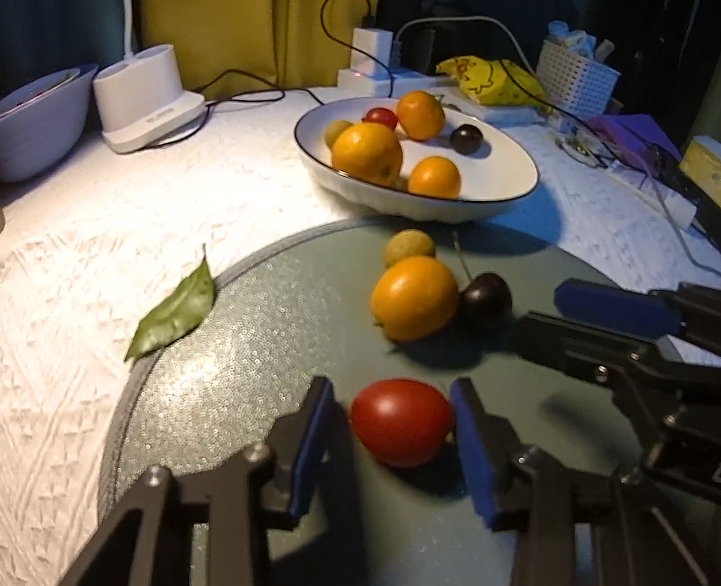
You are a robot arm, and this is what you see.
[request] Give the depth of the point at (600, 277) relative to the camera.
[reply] roughly 19 centimeters
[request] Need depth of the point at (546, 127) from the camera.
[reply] roughly 38 centimeters
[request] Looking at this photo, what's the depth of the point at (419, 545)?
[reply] roughly 10 centimeters
